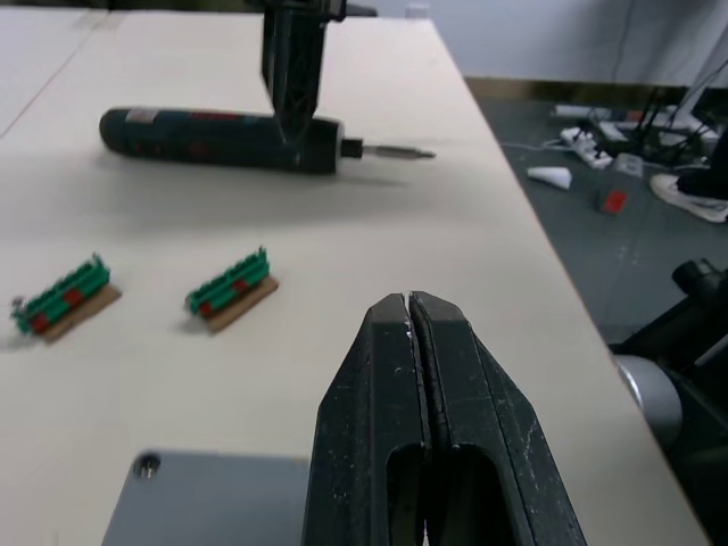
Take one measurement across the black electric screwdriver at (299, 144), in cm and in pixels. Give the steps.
True size ≈ 22.8 cm
Opposite edges: (101, 130), (433, 154)
Size in pixels = sqrt((433 - 101)^2 + (154 - 130)^2) = 333 px
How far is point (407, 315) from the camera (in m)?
0.077
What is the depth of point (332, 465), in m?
0.057
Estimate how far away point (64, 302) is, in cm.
20.9
